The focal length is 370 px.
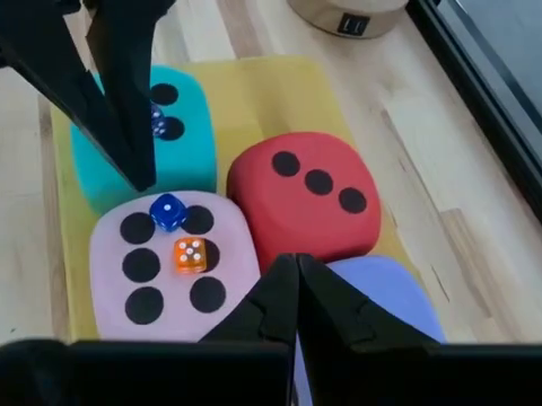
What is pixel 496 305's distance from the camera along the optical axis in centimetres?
29.4

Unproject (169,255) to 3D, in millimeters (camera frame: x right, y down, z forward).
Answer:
(-49, 26, 179)

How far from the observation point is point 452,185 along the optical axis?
339 mm

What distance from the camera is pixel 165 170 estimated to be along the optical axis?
0.663 feet

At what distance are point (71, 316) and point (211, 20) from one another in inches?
11.92

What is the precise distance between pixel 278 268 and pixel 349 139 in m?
0.266

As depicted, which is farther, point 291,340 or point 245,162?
point 245,162

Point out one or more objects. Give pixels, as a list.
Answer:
- purple die (378, 294)

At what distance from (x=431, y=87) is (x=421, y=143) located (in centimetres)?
8.0

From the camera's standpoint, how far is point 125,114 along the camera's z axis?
0.146 m

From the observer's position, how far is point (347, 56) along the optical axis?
389 millimetres

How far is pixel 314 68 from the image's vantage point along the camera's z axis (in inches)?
14.58

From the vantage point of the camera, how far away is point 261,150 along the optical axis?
0.719 ft

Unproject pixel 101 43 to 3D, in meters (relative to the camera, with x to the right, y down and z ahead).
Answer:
(-0.066, -0.062, 0.143)

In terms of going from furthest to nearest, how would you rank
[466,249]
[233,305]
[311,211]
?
[466,249] → [311,211] → [233,305]

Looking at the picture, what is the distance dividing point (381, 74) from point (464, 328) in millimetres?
254

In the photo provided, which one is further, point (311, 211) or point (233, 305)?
point (311, 211)

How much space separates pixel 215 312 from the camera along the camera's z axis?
0.559 feet
